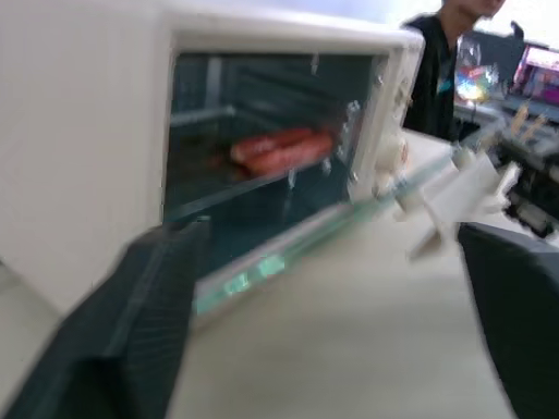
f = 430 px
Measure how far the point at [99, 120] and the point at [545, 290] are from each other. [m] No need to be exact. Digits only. 0.16
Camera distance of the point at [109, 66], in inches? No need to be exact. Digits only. 6
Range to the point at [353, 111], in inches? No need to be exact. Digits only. 16
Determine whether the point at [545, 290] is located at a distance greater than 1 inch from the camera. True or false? True.
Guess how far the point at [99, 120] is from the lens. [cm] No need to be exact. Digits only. 17
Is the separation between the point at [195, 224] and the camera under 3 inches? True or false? False.
